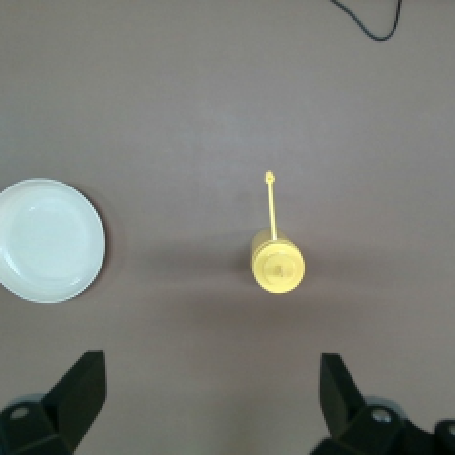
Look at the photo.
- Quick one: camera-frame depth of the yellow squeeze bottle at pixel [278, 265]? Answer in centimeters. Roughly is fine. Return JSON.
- {"estimate_cm": 43}
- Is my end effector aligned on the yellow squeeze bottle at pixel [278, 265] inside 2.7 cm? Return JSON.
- {"estimate": false}
